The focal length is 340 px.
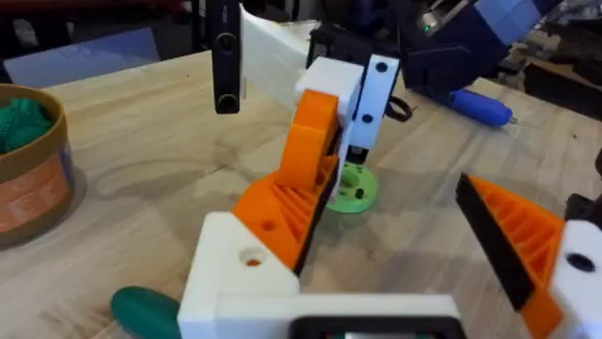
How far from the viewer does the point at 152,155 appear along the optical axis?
1.431 feet

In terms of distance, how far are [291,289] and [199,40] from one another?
9.902 feet

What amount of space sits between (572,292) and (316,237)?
278 mm

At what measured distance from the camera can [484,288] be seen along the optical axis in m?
0.35

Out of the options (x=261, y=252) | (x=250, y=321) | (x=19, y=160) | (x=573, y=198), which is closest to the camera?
(x=250, y=321)

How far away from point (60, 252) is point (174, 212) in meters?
0.10

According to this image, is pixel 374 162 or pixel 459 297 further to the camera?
pixel 374 162

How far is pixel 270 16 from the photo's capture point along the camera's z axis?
240.0 cm

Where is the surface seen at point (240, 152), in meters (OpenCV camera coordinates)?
(-0.080, -0.029, 0.472)

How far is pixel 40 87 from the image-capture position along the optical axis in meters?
1.26

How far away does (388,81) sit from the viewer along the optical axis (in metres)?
0.22

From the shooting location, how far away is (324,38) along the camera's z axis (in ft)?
0.75

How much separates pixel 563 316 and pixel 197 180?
0.38 meters

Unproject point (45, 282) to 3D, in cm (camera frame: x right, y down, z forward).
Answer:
(-21.3, 9.2, 28.9)

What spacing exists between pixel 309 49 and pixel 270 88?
0.07 meters

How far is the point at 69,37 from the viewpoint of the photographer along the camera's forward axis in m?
1.31

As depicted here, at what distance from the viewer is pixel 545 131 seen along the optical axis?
0.68 m

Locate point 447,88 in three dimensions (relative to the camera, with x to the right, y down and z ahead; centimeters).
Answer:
(13.1, -7.5, 30.1)

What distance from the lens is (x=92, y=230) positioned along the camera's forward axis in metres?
0.34

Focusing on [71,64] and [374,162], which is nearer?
[374,162]

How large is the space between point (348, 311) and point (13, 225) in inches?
13.09

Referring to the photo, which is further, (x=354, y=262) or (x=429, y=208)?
(x=429, y=208)

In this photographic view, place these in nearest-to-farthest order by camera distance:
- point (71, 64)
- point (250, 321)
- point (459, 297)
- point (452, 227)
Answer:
1. point (250, 321)
2. point (459, 297)
3. point (452, 227)
4. point (71, 64)
